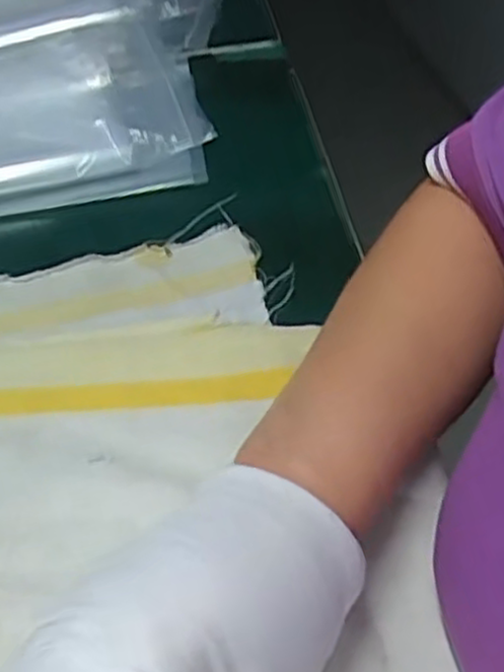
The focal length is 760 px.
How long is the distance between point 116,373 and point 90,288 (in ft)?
0.24

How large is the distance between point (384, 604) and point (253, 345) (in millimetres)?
151

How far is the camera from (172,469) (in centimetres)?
32.0

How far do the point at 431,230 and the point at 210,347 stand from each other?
11.6 cm

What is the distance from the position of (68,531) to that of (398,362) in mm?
148

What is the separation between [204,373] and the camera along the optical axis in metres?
0.37

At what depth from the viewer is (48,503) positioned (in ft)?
1.02

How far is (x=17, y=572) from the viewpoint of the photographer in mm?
286

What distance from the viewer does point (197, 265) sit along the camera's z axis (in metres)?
0.43

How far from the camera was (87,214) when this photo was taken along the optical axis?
1.596 feet

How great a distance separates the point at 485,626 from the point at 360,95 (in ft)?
1.74

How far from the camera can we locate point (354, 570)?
23.2 centimetres

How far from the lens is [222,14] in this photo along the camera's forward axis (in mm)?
653

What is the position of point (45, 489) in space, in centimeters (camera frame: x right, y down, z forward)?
(-9.0, 6.6, 31.7)

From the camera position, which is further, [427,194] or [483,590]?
[427,194]

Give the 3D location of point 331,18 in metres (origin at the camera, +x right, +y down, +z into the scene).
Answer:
(0.058, -0.233, 0.615)

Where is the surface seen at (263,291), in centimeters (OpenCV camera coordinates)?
(0.5, -2.2, 41.0)

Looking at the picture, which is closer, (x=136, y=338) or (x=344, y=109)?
(x=136, y=338)

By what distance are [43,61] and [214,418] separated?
1.160ft

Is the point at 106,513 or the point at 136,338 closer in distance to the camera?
the point at 106,513

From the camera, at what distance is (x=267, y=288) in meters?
0.41

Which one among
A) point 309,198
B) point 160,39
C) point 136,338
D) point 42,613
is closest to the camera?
point 42,613

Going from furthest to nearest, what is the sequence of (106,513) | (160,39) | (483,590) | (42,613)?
(160,39)
(106,513)
(42,613)
(483,590)
